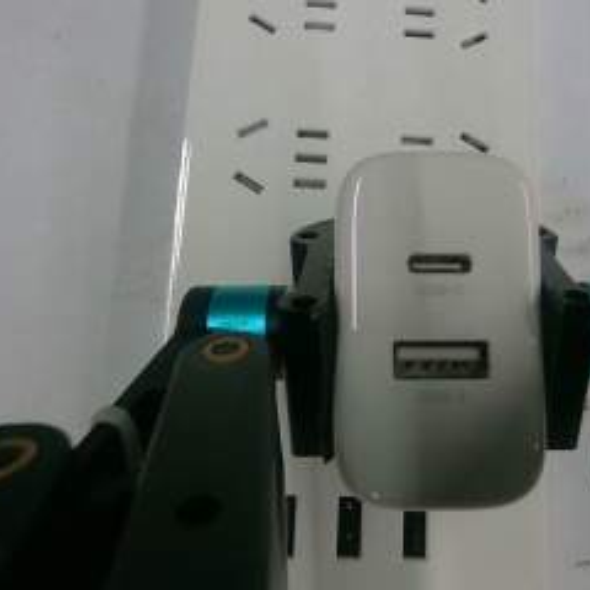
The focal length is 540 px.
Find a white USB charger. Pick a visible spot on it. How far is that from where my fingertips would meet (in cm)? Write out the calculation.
Where the fingertips would meet: pixel (417, 325), depth: about 11.2 cm
White USB charger: pixel (438, 333), depth: about 8.6 cm
Ahead = object depth - fingertip depth = 8.6 - 11.2 = -2.6 cm
Right of the fingertips: about 0.1 cm
Down from the fingertips: about 0.0 cm
Distance = sqrt(ahead^2 + right^2 + down^2) = sqrt((-2.6)^2 + 0.1^2 + 0.0^2) = 2.6 cm
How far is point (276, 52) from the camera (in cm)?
13.1
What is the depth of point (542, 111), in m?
0.166
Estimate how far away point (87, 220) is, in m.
0.150
